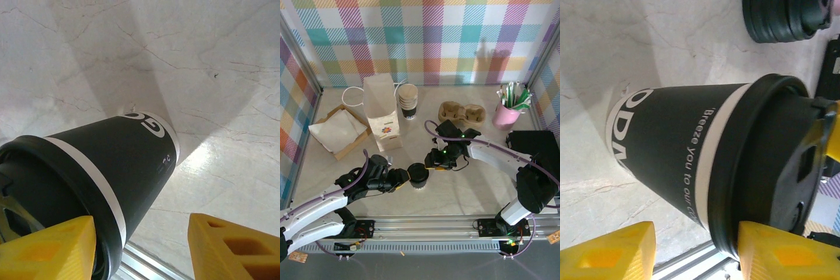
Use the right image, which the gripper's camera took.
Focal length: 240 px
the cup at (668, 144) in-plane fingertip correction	1.2cm left, then 2.5cm up
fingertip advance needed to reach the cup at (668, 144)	2.8cm
